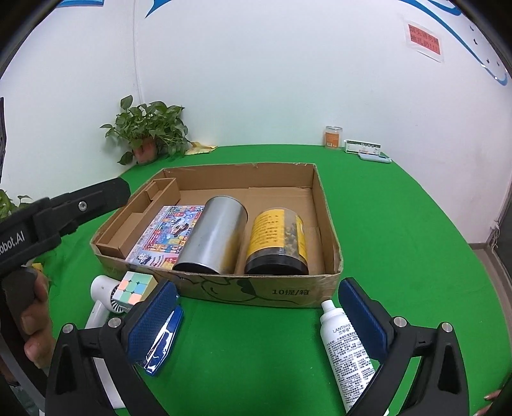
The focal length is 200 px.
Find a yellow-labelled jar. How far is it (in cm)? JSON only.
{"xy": [277, 238], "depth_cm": 25.0}
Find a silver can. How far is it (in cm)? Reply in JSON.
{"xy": [213, 238], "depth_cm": 27.1}
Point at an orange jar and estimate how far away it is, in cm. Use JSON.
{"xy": [333, 137], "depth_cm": 80.5}
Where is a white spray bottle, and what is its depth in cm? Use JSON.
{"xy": [347, 349], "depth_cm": 16.6}
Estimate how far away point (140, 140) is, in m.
0.810
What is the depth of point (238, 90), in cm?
80.6
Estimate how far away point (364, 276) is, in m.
0.287
